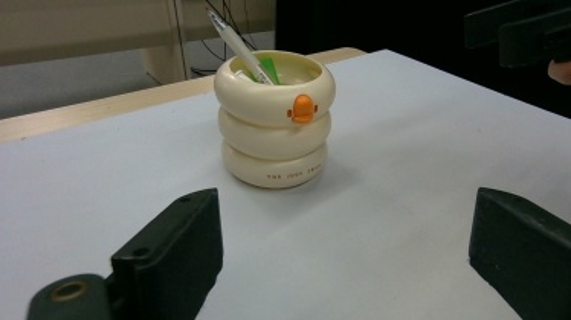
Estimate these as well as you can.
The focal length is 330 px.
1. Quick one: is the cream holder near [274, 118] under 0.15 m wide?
yes
